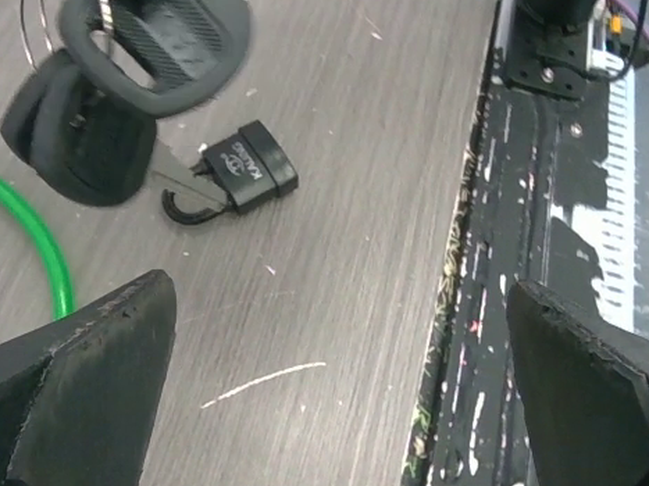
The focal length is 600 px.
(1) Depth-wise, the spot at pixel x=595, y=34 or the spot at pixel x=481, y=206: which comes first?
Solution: spot at pixel x=481, y=206
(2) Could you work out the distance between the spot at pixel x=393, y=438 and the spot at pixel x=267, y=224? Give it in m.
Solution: 0.164
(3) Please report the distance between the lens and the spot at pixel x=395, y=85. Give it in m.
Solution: 0.487
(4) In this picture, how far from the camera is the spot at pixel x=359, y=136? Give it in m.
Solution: 0.462
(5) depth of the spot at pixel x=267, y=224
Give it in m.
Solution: 0.422
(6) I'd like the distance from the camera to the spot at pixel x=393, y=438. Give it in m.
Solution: 0.371
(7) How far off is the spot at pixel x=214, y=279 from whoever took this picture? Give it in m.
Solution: 0.401
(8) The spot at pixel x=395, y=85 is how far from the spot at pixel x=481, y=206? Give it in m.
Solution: 0.125
